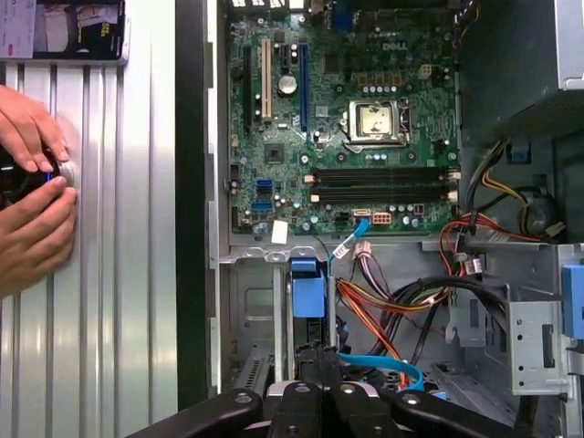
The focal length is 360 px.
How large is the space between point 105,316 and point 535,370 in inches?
16.13

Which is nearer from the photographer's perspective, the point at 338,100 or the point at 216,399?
the point at 216,399

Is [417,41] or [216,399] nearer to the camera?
[216,399]

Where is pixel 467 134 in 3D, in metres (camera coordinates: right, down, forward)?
(0.187, -0.095, 0.381)

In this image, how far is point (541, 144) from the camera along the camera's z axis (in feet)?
1.27

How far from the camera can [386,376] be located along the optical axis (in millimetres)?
340

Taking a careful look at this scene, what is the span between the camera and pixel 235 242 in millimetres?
391

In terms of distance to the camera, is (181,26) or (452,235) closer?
(181,26)

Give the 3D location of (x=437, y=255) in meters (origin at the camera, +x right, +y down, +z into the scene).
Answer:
(0.158, 0.035, 0.390)

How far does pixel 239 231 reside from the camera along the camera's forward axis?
0.39m

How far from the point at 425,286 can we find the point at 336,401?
0.26 m

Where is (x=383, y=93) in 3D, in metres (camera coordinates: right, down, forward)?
(0.099, -0.140, 0.387)

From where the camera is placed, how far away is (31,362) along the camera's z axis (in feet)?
1.34

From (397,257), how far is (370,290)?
1.83 inches

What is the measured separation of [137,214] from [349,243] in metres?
0.24

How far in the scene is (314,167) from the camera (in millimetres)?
381

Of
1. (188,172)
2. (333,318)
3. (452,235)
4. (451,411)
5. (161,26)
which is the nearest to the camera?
(451,411)

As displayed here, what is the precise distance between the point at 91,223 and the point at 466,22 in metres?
0.47

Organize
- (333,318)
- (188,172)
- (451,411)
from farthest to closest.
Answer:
1. (333,318)
2. (188,172)
3. (451,411)

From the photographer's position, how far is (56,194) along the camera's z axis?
0.38 meters

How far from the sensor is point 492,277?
0.32m

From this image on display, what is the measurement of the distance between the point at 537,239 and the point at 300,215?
24.6 centimetres

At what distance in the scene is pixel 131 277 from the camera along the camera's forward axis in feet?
1.34
